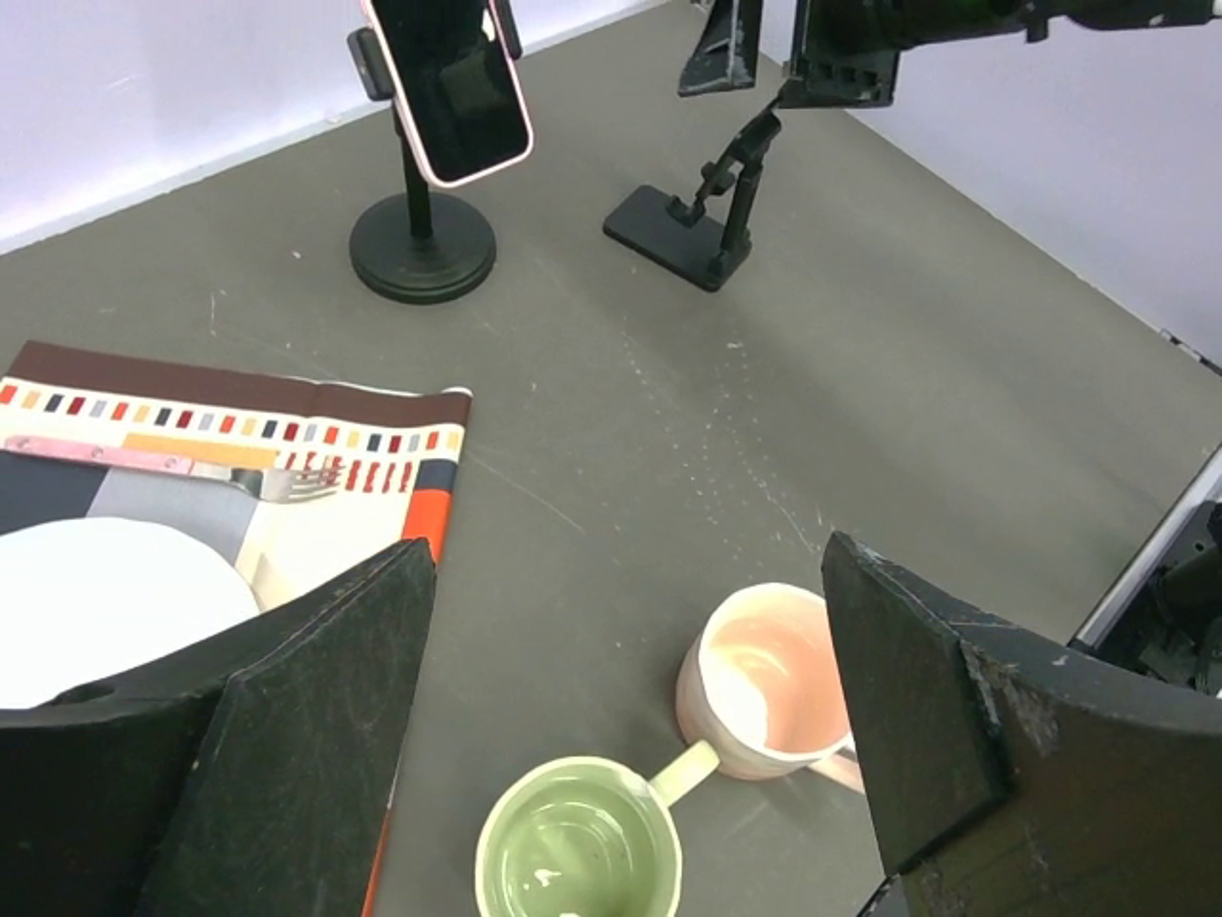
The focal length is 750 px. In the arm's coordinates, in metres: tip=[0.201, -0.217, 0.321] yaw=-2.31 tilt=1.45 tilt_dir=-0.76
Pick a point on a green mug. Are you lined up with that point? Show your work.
Green mug: pixel (579, 841)
Going straight down, the gripper lands at: (571, 771)
Offset right in the picture ≈ 0.009 m
Offset up in the picture ≈ -0.020 m
Picture right, in the arm's axes = (cos(yaw), sin(yaw)) = (cos(-2.31), sin(-2.31)) = (-0.674, -0.739)
Picture up, in the arm's axes = (-sin(yaw), cos(yaw)) = (0.739, -0.674)
Move = offset right × picture right + offset up × picture up = 0.009 × (-0.674, -0.739) + (-0.020) × (0.739, -0.674) = (-0.021, 0.007) m
Goal = tip + move = (0.201, -0.217) + (-0.021, 0.007) = (0.180, -0.210) m
Length of the move = √((-0.021)² + 0.007²) = 0.022 m
Lined up (within 0.02 m)? 0.022 ≥ 0.02, so no
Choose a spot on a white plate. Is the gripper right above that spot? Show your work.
White plate: pixel (104, 597)
Going straight down, the gripper lands at: (571, 771)
Offset right in the picture ≈ -0.260 m
Offset up in the picture ≈ 0.093 m
Picture right, in the arm's axes = (cos(yaw), sin(yaw)) = (cos(-2.31), sin(-2.31)) = (-0.674, -0.739)
Picture up, in the arm's axes = (-sin(yaw), cos(yaw)) = (0.739, -0.674)
Move = offset right × picture right + offset up × picture up = -0.260 × (-0.674, -0.739) + 0.093 × (0.739, -0.674) = (0.244, 0.129) m
Goal = tip + move = (0.201, -0.217) + (0.244, 0.129) = (0.445, -0.088) m
Length of the move = √(0.244² + 0.129²) = 0.276 m
Lined up (within 0.02 m)? 0.276 ≥ 0.02, so no
